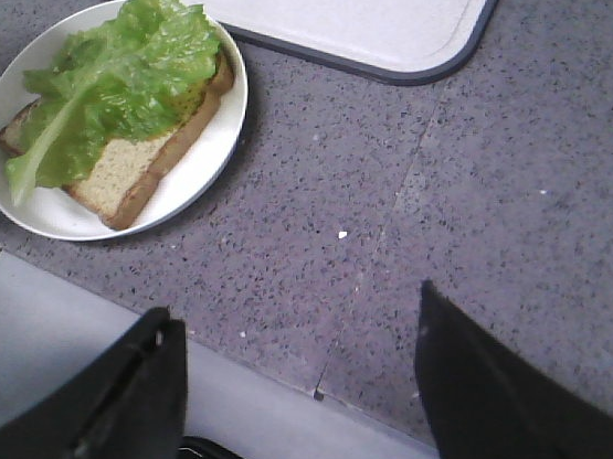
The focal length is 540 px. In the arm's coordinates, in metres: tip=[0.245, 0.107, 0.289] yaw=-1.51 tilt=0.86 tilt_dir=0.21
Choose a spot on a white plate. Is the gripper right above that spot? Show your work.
White plate: pixel (51, 213)
Spot straight below the gripper: (363, 424)
Offset right in the picture: about -0.188 m
Offset up in the picture: about 0.128 m
Picture right, in the arm's axes = (cos(yaw), sin(yaw)) = (cos(-1.51), sin(-1.51)) = (0.061, -0.998)
Picture up, in the arm's axes = (-sin(yaw), cos(yaw)) = (0.998, 0.061)
Move = offset right * picture right + offset up * picture up = -0.188 * (0.061, -0.998) + 0.128 * (0.998, 0.061) = (0.116, 0.195) m
Goal = tip + move = (0.245, 0.107) + (0.116, 0.195) = (0.361, 0.302) m
Length of the move = sqrt(0.116^2 + 0.195^2) = 0.227 m
Lined up (within 0.02 m)? 0.227 >= 0.02, so no
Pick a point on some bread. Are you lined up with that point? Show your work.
Bread: pixel (129, 169)
Spot straight below the gripper: (363, 424)
Offset right in the picture: about -0.129 m
Offset up in the picture: about 0.143 m
Picture right, in the arm's axes = (cos(yaw), sin(yaw)) = (cos(-1.51), sin(-1.51)) = (0.061, -0.998)
Picture up, in the arm's axes = (-sin(yaw), cos(yaw)) = (0.998, 0.061)
Move = offset right * picture right + offset up * picture up = -0.129 * (0.061, -0.998) + 0.143 * (0.998, 0.061) = (0.135, 0.137) m
Goal = tip + move = (0.245, 0.107) + (0.135, 0.137) = (0.380, 0.244) m
Length of the move = sqrt(0.135^2 + 0.137^2) = 0.192 m
Lined up (within 0.02 m)? 0.192 >= 0.02, so no
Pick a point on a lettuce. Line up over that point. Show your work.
Lettuce: pixel (125, 77)
Spot straight below the gripper: (363, 424)
Offset right in the picture: about -0.123 m
Offset up in the picture: about 0.188 m
Picture right, in the arm's axes = (cos(yaw), sin(yaw)) = (cos(-1.51), sin(-1.51)) = (0.061, -0.998)
Picture up, in the arm's axes = (-sin(yaw), cos(yaw)) = (0.998, 0.061)
Move = offset right * picture right + offset up * picture up = -0.123 * (0.061, -0.998) + 0.188 * (0.998, 0.061) = (0.180, 0.134) m
Goal = tip + move = (0.245, 0.107) + (0.180, 0.134) = (0.425, 0.241) m
Length of the move = sqrt(0.180^2 + 0.134^2) = 0.224 m
Lined up already (within 0.02 m)? 0.224 >= 0.02, so no
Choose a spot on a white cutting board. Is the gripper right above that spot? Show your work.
White cutting board: pixel (392, 11)
Spot straight below the gripper: (363, 424)
Offset right in the picture: about 0.039 m
Offset up in the picture: about 0.253 m
Picture right, in the arm's axes = (cos(yaw), sin(yaw)) = (cos(-1.51), sin(-1.51)) = (0.061, -0.998)
Picture up, in the arm's axes = (-sin(yaw), cos(yaw)) = (0.998, 0.061)
Move = offset right * picture right + offset up * picture up = 0.039 * (0.061, -0.998) + 0.253 * (0.998, 0.061) = (0.255, -0.023) m
Goal = tip + move = (0.245, 0.107) + (0.255, -0.023) = (0.500, 0.084) m
Length of the move = sqrt(0.255^2 + (-0.023)^2) = 0.256 m
Lined up (within 0.02 m)? 0.256 >= 0.02, so no
